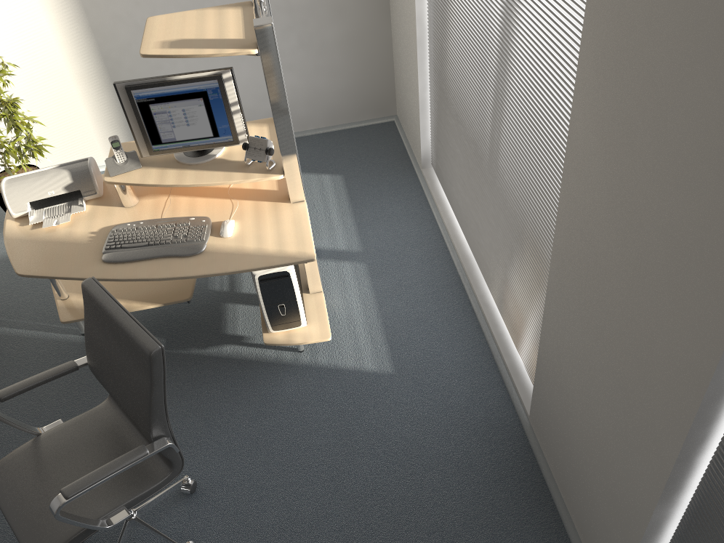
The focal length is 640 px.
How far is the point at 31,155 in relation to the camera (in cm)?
416

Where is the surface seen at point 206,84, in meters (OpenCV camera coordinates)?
(-0.68, -0.81, 2.80)

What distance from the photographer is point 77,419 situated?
8.09 feet

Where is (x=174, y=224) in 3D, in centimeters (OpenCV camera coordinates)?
(-85, -21, 291)

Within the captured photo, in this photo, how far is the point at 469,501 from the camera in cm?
261

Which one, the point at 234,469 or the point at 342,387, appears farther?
the point at 342,387

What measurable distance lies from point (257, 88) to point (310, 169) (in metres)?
0.70

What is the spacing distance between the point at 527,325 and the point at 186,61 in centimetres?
296

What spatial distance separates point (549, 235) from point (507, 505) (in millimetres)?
1096

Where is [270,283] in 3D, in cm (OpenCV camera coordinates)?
(-42, 5, 297)

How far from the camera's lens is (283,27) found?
4316mm

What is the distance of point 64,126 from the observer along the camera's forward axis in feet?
14.8

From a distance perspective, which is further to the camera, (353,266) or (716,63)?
(353,266)

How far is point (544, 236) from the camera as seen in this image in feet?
7.85

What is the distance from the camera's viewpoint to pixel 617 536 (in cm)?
206

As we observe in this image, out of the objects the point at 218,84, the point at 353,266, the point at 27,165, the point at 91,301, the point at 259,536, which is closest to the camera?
the point at 91,301

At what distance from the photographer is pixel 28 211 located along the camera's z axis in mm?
3083

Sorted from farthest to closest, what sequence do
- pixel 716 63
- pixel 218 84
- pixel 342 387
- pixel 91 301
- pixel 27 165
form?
1. pixel 27 165
2. pixel 342 387
3. pixel 218 84
4. pixel 91 301
5. pixel 716 63

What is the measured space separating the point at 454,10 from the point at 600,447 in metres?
2.05

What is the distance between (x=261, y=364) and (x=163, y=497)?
2.64 ft

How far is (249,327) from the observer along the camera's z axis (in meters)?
3.44

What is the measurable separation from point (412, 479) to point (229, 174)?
1.56m

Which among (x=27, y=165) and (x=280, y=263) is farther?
(x=27, y=165)
